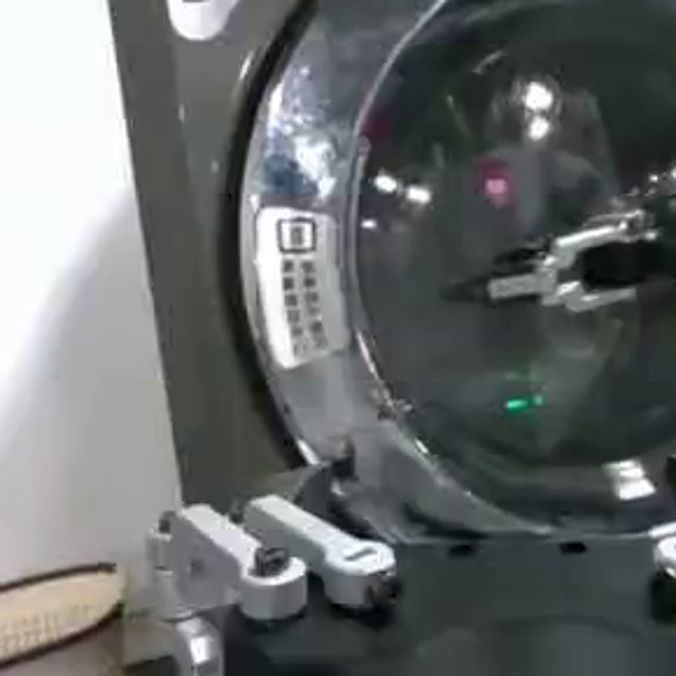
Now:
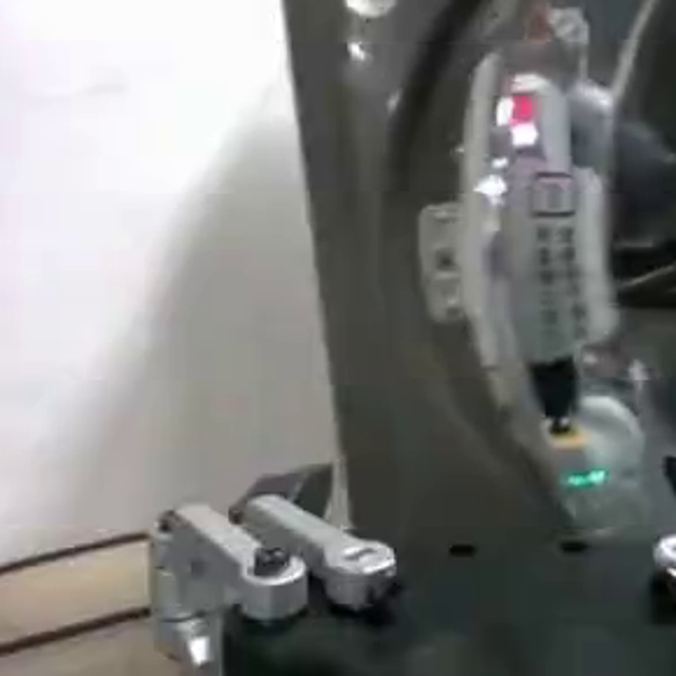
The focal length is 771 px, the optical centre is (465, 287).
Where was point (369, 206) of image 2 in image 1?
[201, 232]
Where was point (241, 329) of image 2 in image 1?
[132, 367]
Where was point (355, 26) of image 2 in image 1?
[184, 49]
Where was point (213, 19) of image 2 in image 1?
[101, 50]
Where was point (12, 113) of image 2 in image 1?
out of view
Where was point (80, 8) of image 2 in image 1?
out of view
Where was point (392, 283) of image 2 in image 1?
[228, 311]
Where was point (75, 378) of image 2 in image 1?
out of view
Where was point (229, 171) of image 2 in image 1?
[118, 204]
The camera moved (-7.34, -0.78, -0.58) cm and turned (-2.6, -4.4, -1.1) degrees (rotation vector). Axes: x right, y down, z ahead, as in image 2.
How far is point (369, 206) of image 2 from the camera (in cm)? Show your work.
Same point in image 1: (201, 232)
Lens distortion: small
Corrected for the turn = (201, 232) rotated by (2.6, 4.4, 1.1) degrees = (266, 194)
Shift in x = 266 - 369 = -103 px
Pixels from centre = 266 - 465 = -199 px
Depth = (focal length * move right - pixels from centre * move ahead) / shift = (771 * (-7.34) - (-199) * (-0.58)) / (-103) = (-5659.14 - 115.42) / (-103) = -5774.56 / (-103) = 56.1 cm
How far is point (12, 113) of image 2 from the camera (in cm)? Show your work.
Same point in image 1: out of view, so can't triangulate
Estimated depth: about 129.0 cm
